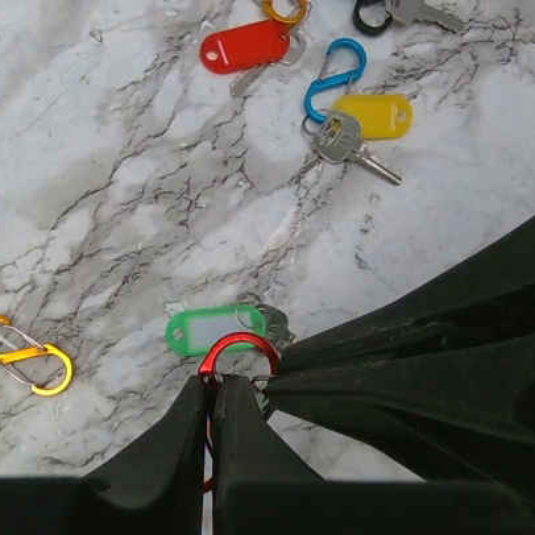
Prompt: The orange clip at pixel (17, 353) or the red-tag key at pixel (245, 46), which one's closer?
Response: orange clip

Prompt: Set the gripper width for the red-tag key at pixel (245, 46): how wide is it (inches)? Number only.
Response: 0.9

Prompt: How long would the red-tag key at pixel (245, 46) be if I held it up to a ruler (inches)? Number only.
Response: 1.9

